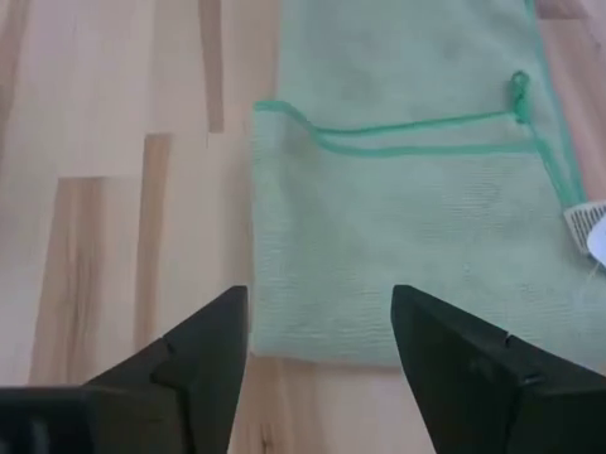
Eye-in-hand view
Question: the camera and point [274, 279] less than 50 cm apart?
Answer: Yes.

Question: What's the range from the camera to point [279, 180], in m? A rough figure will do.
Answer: 0.22 m.

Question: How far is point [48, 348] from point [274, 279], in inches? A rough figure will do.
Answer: 4 in.

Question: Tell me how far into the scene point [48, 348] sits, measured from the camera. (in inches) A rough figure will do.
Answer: 7 in.

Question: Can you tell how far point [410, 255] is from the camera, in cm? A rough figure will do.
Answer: 21 cm.

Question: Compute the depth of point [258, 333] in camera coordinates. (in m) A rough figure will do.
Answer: 0.19 m.

